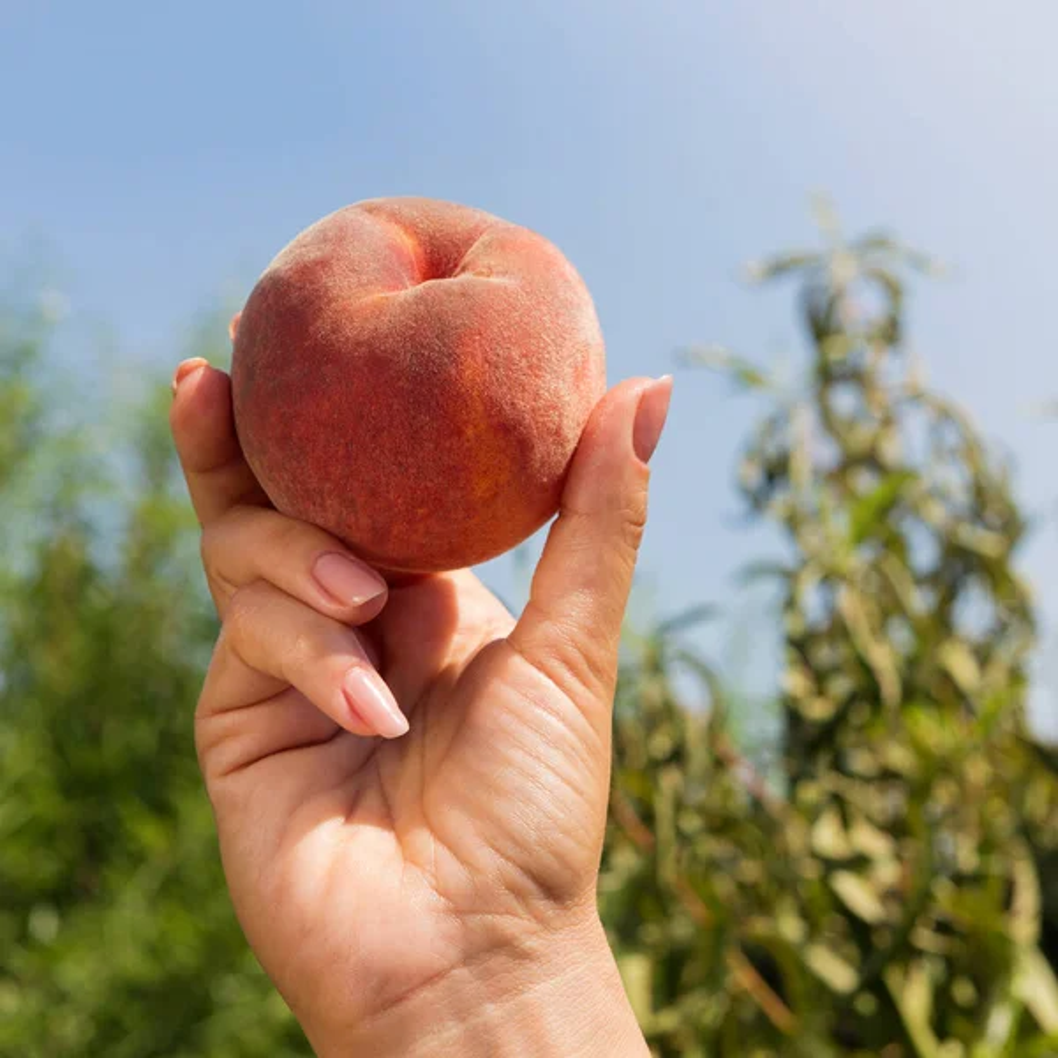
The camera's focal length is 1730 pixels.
The scene depth at the peach @ x=417, y=381 is 317 millimetres.
In camera coordinates, the spot at x=517, y=302 has a depth of 326 millimetres.
The photo places the spot at x=556, y=397 at a depth of 325 millimetres.
From the viewpoint of this photo, the spot at x=351, y=864 is 334 millimetres away.
The spot at x=351, y=864 lies at a distance from the peach @ x=417, y=381 of about 94 millimetres.
The photo places the spot at x=281, y=573 at a depth of 328 millimetres.
Straight-line distance, the spot at x=517, y=302 to the spot at x=556, y=397: 20 millimetres.
